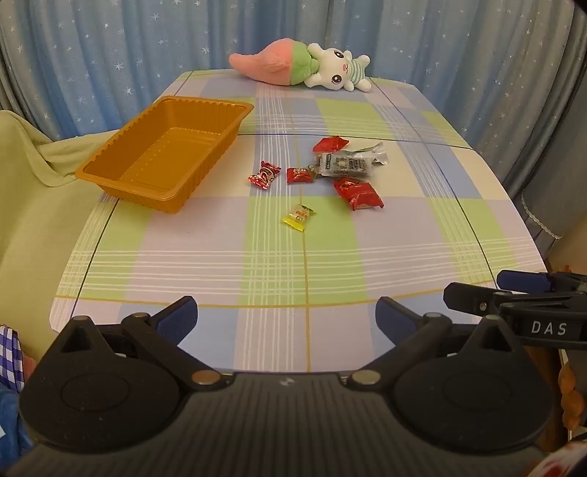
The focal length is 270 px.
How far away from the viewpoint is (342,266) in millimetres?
339

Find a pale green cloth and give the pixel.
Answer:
[33, 175]

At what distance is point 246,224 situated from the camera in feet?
1.223

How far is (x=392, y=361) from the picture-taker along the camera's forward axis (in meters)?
0.065

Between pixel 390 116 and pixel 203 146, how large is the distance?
456mm

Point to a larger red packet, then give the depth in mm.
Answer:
(359, 193), 379 mm

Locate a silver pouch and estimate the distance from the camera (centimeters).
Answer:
[349,161], 42.1 centimeters

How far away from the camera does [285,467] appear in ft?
0.113

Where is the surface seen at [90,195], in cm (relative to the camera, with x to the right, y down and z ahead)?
(-75.5, -14.5, 85.2)

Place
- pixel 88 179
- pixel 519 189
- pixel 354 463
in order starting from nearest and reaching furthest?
pixel 354 463 → pixel 88 179 → pixel 519 189

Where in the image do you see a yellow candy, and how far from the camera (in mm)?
(298,217), 371 mm

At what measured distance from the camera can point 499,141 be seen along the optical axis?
1.039 metres

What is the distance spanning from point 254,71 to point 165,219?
1.675 feet

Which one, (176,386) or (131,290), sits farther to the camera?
(131,290)

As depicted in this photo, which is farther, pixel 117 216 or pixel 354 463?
pixel 117 216

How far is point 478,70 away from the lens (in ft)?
2.381

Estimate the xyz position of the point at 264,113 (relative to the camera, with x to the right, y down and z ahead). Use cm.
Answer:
(-4.9, -26.4, 56.9)

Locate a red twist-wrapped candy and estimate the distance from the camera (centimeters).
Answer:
[265,174], 41.6 centimeters

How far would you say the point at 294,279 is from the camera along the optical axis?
325 mm

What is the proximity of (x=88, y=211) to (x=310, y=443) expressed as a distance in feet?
3.476

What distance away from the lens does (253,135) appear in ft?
1.679

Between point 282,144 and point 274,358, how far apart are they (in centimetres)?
37.7

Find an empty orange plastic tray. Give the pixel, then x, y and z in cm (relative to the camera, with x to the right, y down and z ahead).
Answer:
[120,166], at (-29.9, -11.9, 41.9)
